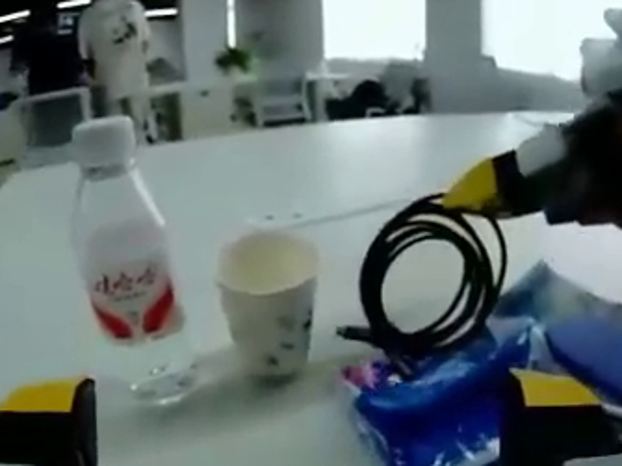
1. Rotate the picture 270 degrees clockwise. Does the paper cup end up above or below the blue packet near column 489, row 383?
below
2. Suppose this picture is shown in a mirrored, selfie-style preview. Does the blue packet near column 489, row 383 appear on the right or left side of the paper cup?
left
